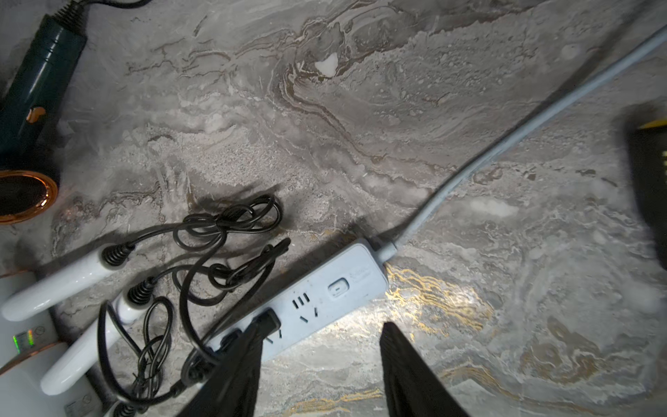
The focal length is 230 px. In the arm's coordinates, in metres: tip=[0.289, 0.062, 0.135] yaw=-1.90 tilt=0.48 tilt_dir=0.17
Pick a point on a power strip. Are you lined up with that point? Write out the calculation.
Power strip: pixel (348, 280)
Going straight down, the gripper lands at: (354, 265)
Error right in the picture ≈ -0.004 m
Error up in the picture ≈ -0.012 m
Picture right, in the arm's axes = (cos(yaw), sin(yaw)) = (cos(-1.90), sin(-1.90)) = (-0.323, -0.946)
Picture up, in the arm's axes = (-sin(yaw), cos(yaw)) = (0.946, -0.323)
Move = error right · picture right + error up · picture up = -0.004 · (-0.323, -0.946) + (-0.012) · (0.946, -0.323) = (-0.010, 0.008) m
Target = tip + move = (0.289, 0.062) + (-0.010, 0.008) = (0.279, 0.070) m
Distance to move = √((-0.010)² + 0.008²) = 0.013 m
Lined up (within 0.02 m)? 0.013 < 0.02, so yes
